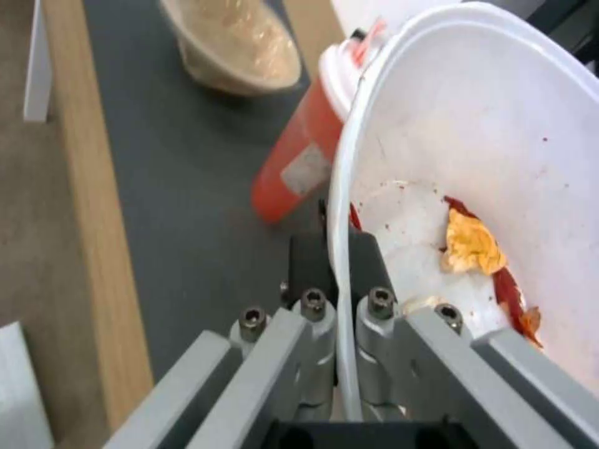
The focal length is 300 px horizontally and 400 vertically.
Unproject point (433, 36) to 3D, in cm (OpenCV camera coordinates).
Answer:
(6.7, -7.1, 15.2)

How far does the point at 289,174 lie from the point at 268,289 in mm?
121

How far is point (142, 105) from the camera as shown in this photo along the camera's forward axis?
38.0cm

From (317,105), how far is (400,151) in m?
0.14

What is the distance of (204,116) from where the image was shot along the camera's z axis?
43.3 cm

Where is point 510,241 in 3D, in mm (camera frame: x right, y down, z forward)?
(145, 9, 206)

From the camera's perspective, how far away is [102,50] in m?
0.37

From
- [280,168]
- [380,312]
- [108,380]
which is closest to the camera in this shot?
[380,312]

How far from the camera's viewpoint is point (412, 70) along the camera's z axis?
0.16m

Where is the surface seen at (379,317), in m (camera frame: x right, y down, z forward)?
(0.024, 0.022, 0.092)

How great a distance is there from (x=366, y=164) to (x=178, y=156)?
0.929 ft

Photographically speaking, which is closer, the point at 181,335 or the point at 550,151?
the point at 550,151

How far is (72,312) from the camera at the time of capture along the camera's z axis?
905mm

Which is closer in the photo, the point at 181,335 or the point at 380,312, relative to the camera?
the point at 380,312

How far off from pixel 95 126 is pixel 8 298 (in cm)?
79.7

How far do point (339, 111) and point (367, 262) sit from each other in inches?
8.15

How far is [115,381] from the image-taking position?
266 mm

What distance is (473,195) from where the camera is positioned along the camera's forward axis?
0.21m

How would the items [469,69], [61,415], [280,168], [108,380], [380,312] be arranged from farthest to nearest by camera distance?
1. [61,415]
2. [280,168]
3. [108,380]
4. [469,69]
5. [380,312]

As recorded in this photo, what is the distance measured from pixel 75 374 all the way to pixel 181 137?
79.2 centimetres

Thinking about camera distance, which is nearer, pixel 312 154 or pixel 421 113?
pixel 421 113

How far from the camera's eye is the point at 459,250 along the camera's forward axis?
19.9cm

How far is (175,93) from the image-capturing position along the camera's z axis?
41.6 cm
